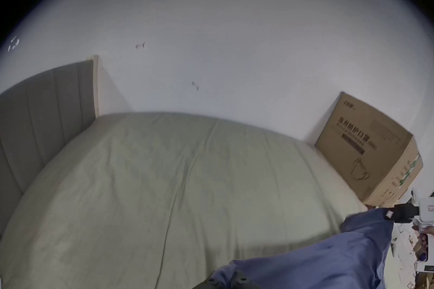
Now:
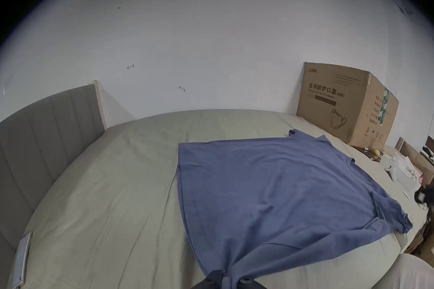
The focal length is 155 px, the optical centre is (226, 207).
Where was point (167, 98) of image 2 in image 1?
[174, 94]
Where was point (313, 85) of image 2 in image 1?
[344, 121]
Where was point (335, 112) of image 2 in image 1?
[359, 162]
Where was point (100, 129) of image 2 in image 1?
[89, 118]
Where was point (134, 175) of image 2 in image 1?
[103, 246]
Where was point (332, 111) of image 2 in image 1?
[357, 160]
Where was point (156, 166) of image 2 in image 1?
[132, 235]
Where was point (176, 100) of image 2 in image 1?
[184, 99]
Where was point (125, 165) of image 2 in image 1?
[94, 215]
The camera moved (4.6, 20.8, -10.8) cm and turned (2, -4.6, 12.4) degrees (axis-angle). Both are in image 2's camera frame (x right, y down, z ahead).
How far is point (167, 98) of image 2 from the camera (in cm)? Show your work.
In image 1: (174, 94)
Lens distortion: too large to triangulate
Depth ≈ 82.0 cm
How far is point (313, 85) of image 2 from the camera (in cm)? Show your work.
In image 1: (344, 121)
Lens distortion: too large to triangulate
Depth ≈ 79.0 cm
